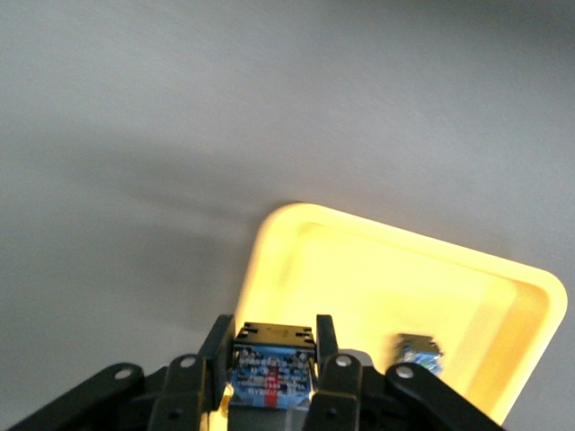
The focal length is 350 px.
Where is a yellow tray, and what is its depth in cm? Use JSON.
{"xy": [386, 280], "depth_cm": 31.7}
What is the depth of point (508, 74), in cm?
26.9
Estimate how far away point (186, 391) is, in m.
0.099
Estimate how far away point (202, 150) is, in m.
0.290
